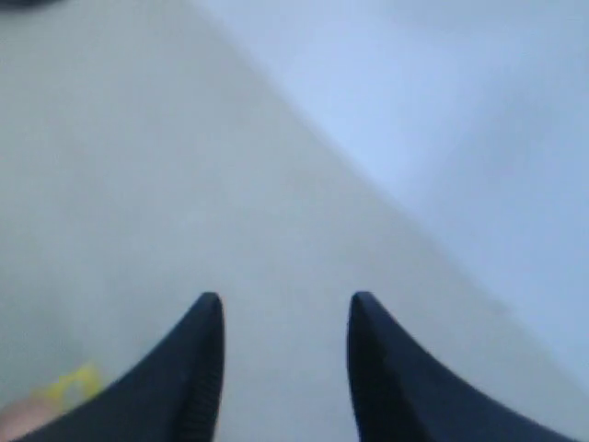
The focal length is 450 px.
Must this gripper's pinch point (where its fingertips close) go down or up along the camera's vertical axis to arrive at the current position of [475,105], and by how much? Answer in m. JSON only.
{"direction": "up", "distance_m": 0.131}

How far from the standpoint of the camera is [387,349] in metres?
0.09

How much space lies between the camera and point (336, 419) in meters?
0.38

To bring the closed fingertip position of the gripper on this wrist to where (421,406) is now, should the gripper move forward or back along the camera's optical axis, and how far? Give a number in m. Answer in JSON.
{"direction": "back", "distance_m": 0.052}

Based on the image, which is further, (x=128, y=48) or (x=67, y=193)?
(x=128, y=48)

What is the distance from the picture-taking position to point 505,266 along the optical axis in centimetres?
50.4

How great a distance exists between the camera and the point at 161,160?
51.1cm

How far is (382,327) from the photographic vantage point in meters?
0.10

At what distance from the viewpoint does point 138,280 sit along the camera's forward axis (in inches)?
16.18

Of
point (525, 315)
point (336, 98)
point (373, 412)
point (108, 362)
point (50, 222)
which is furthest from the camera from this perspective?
point (336, 98)

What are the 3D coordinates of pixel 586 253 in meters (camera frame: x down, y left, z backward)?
(0.050, -0.282, -0.441)

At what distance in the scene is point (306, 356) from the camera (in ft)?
1.34

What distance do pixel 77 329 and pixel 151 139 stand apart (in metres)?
0.24

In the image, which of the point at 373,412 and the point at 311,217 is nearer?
the point at 373,412

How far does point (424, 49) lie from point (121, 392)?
1.606ft

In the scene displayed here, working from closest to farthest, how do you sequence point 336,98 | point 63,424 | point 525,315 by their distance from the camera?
point 63,424, point 525,315, point 336,98

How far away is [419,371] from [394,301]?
0.41m

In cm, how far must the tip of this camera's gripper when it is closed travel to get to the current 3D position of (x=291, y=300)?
32.8

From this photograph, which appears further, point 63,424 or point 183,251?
point 183,251

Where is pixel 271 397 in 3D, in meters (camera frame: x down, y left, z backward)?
(0.162, 0.018, -0.378)

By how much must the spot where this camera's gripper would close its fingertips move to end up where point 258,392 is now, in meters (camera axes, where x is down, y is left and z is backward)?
(0.126, 0.028, -0.257)

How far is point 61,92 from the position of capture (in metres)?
0.53

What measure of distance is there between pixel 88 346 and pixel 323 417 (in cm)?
19.8

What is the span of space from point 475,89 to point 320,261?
23.7cm

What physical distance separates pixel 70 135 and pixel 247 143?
198 millimetres

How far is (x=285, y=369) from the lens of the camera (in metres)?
0.40

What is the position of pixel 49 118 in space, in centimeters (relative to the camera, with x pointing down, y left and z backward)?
(-9.2, 26.8, -50.3)
